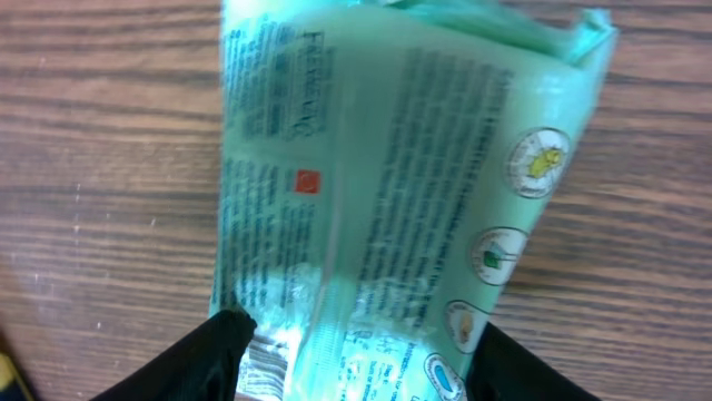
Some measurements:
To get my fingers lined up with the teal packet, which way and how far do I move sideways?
Right: 13 mm.
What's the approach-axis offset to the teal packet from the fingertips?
6 mm.
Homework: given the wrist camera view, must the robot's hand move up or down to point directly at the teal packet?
Up.
